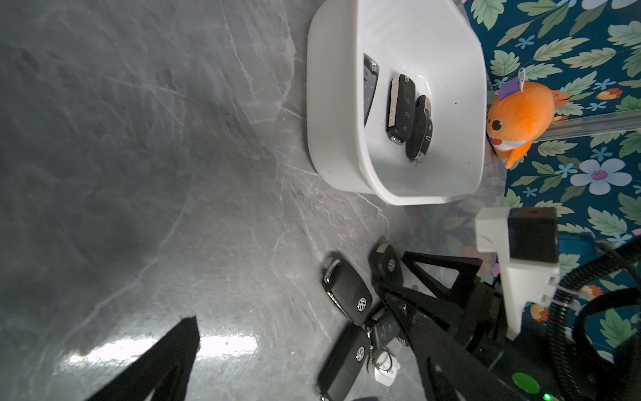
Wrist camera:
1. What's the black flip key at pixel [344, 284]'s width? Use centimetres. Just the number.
3.4
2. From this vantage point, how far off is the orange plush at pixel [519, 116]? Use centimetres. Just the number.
41.7
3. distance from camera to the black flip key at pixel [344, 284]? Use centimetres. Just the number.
19.7
